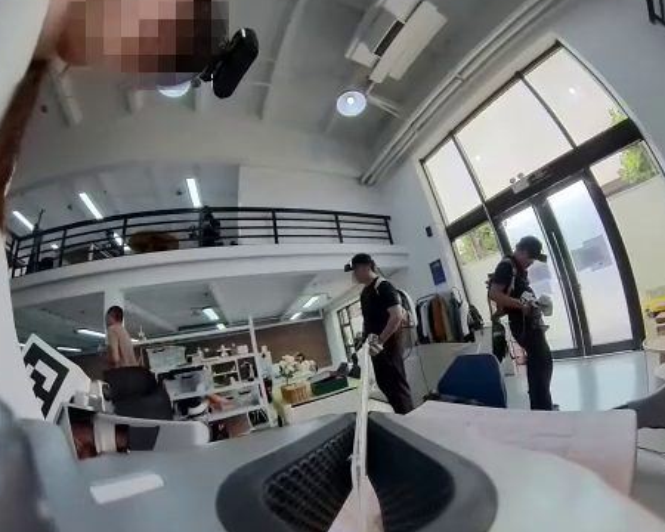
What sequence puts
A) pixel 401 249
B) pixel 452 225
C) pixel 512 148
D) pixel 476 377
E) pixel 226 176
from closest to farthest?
pixel 476 377 < pixel 512 148 < pixel 452 225 < pixel 401 249 < pixel 226 176

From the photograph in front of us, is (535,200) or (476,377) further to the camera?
(535,200)

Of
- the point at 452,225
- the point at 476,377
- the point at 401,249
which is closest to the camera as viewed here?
the point at 476,377

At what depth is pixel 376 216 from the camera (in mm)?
5060

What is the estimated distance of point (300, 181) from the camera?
16.247ft

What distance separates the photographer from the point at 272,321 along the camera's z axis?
7260 millimetres

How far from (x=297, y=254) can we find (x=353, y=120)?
3.587m

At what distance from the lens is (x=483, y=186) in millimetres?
3332

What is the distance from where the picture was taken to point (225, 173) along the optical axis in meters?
5.342

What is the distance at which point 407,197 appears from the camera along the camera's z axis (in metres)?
4.722

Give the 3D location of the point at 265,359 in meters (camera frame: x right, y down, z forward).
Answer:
(-2.157, 2.840, 6.493)

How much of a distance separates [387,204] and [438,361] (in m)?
3.840

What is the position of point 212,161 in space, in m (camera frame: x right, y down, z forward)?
(-2.457, -2.151, 4.283)

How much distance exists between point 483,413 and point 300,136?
234.36 inches

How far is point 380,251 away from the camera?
446.8 cm

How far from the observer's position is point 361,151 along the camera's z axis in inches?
224.64

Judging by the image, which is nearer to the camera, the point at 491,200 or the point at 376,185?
the point at 491,200

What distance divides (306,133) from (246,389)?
5.536m

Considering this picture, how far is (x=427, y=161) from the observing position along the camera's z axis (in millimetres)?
4545

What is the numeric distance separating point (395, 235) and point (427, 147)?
207.5cm

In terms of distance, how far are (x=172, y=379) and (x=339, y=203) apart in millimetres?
4592

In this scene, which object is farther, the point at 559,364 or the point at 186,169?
the point at 186,169

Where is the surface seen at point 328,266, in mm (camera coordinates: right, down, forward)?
(-68, 10, 3981)
